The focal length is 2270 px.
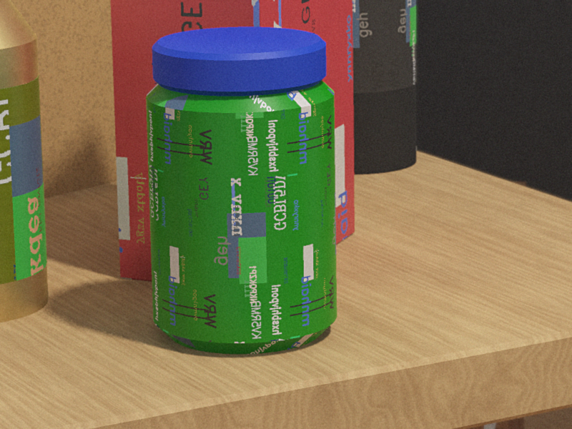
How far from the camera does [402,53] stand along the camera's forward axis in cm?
109.2

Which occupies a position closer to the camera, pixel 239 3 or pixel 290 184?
pixel 290 184

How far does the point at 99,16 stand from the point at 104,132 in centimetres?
5.6

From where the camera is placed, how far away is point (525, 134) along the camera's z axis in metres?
3.577

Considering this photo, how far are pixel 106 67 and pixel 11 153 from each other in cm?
22.9

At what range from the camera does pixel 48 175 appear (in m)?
1.058

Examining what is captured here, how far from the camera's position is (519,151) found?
3.585 metres

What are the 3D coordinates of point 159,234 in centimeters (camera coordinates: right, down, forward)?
(-4.5, 0.7, 81.8)

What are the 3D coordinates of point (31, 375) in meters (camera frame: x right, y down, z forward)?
(-0.089, 0.057, 0.797)

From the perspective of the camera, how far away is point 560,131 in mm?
3566

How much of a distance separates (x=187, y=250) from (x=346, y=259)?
0.147 meters

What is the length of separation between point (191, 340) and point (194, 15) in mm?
138

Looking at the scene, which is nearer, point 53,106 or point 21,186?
point 21,186

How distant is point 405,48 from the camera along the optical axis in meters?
1.092

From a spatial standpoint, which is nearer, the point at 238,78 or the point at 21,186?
the point at 238,78

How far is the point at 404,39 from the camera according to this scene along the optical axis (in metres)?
1.091

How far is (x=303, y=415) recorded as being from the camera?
30.96 inches
